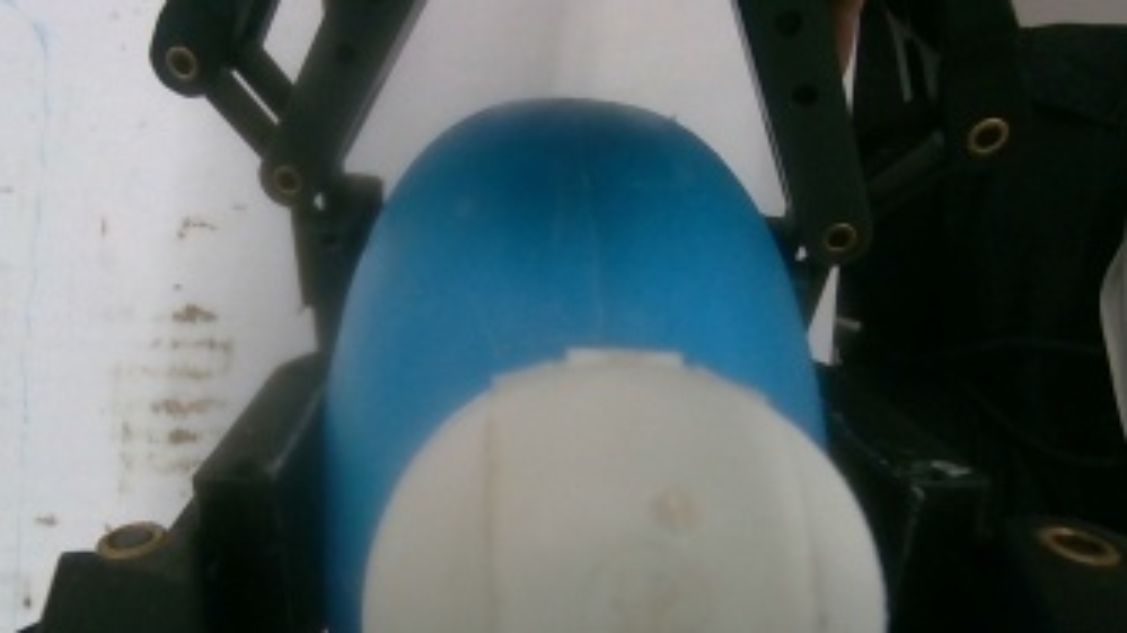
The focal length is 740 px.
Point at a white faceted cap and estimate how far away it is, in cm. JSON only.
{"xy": [621, 627], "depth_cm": 5.1}
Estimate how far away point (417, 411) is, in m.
0.068
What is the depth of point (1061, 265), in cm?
36.3
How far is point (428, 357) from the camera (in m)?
0.070
